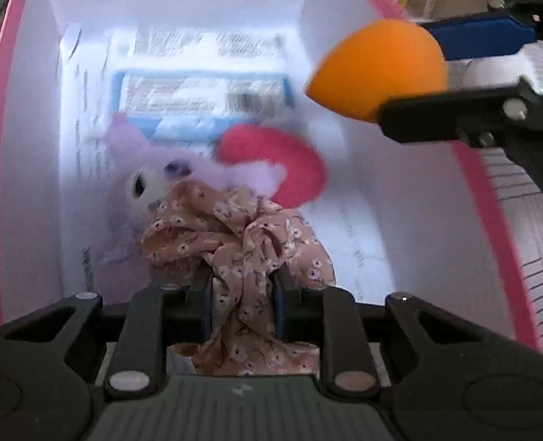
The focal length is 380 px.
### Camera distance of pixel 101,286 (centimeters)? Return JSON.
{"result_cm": 20.1}

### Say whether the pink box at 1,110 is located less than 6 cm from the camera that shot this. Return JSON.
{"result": false}

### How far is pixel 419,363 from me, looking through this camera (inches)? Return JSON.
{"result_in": 2.6}

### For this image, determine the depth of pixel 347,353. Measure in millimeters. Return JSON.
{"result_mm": 75}

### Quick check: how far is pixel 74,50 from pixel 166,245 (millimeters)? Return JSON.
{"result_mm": 200}

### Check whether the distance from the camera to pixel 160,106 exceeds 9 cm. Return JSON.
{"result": true}

